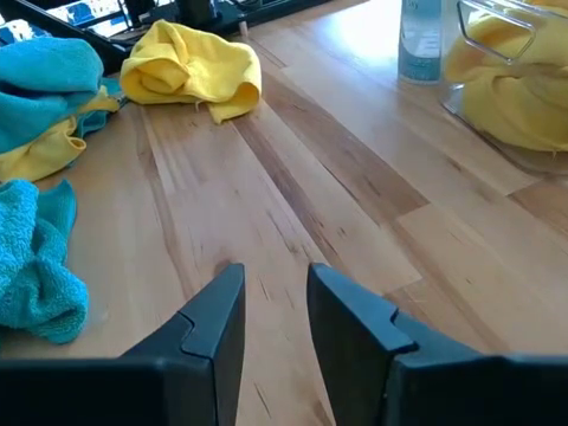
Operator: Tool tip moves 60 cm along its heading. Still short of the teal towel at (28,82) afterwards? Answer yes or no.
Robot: No.
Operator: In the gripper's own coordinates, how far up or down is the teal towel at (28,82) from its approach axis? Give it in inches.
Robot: Up 1.8 in.
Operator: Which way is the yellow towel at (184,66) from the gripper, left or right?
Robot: Left.
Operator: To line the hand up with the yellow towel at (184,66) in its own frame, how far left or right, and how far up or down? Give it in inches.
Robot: Left 3.2 in and up 2.3 in.
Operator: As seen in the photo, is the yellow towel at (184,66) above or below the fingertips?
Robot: Above.
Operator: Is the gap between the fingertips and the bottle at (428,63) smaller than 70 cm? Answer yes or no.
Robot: Yes.
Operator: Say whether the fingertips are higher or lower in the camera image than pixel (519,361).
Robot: Higher.
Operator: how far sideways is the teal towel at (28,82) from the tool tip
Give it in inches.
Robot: Left 8.6 in.
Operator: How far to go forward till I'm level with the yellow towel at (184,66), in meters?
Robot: 0.360 m.
